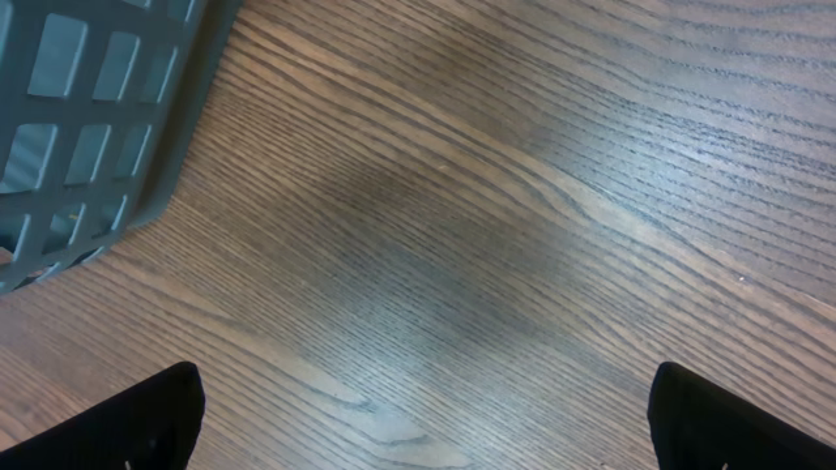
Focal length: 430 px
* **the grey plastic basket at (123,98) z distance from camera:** 17.0 cm
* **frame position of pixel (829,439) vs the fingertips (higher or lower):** lower
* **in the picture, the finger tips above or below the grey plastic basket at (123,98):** below
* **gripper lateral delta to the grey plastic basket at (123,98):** left by 12.0 cm
